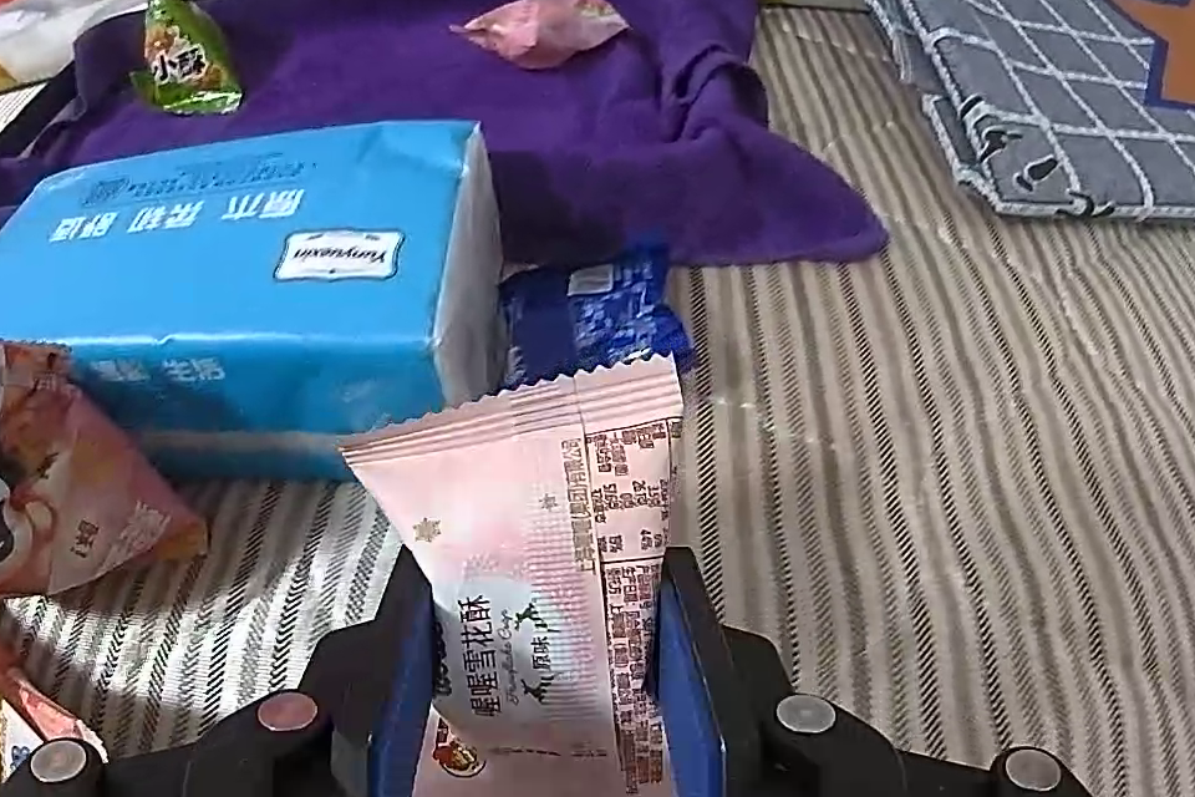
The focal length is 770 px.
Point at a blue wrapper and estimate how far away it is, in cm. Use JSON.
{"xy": [569, 320], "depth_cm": 20.3}
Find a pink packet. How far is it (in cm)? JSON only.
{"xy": [528, 501], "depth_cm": 10.6}
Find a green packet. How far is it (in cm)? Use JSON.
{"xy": [189, 74], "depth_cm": 32.3}
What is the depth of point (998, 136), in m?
0.229
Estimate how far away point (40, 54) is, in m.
0.397
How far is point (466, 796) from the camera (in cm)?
10.5
